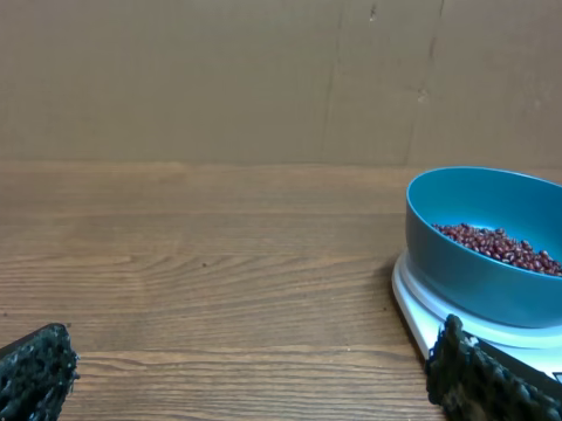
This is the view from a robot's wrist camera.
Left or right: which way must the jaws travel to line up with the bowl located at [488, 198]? Right
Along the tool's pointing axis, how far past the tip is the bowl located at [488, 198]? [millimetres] 269 mm
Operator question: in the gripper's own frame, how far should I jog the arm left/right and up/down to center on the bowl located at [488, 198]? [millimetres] Right 224 mm, down 79 mm
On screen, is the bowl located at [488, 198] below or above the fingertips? Above
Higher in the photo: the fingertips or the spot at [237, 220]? The spot at [237, 220]
